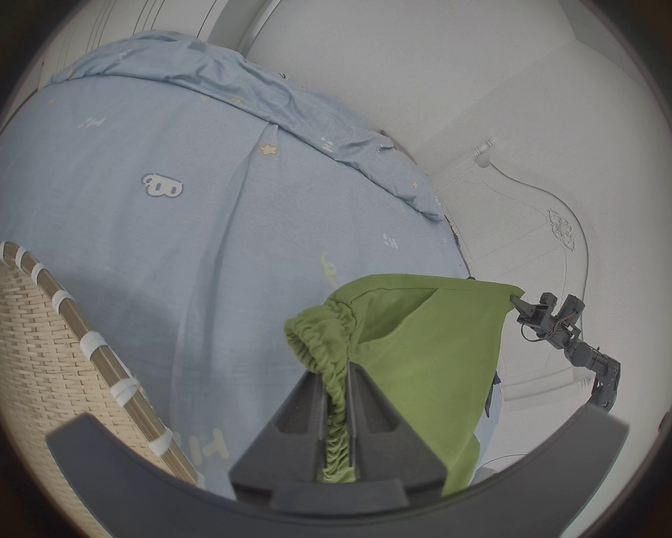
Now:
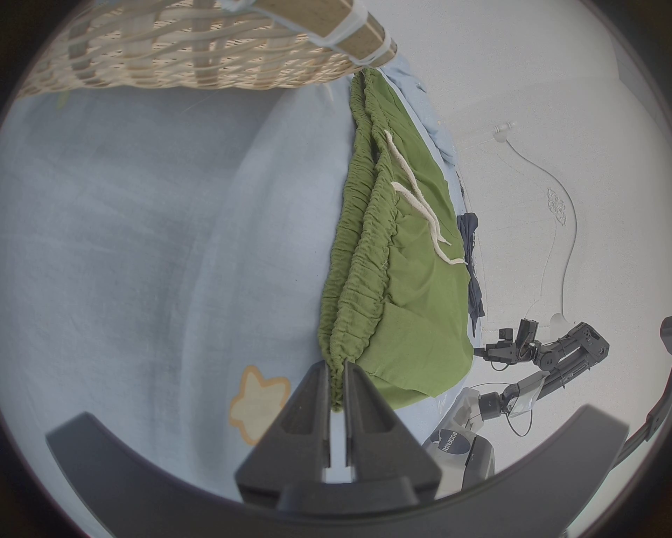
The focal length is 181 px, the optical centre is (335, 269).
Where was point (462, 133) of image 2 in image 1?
[442, 165]
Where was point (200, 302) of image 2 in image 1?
moved
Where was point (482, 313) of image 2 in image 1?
[497, 381]
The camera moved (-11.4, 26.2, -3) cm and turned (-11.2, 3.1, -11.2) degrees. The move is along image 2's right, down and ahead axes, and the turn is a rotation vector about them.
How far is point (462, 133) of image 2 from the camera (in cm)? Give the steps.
Same point in image 1: (442, 165)
Lens distortion: too large to triangulate
Estimated depth: about 105.2 cm
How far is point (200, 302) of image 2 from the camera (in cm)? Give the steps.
Same point in image 1: it moved, so can't triangulate
Estimated depth: about 5.5 cm
